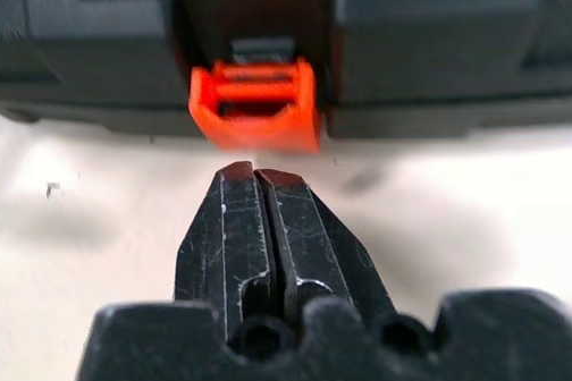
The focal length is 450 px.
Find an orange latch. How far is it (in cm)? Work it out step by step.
Position in the image: (255, 108)
Endpoints: (190, 105), (316, 105)
Apparent size = 316 - 190 = 126 px
Real size: about 2.8 cm
Distance from the camera = focal length * real size / apparent size = 450 * 2.8 / 126 = 10.0 cm
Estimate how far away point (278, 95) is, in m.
0.100
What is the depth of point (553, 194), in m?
0.115
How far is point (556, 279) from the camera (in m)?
0.107
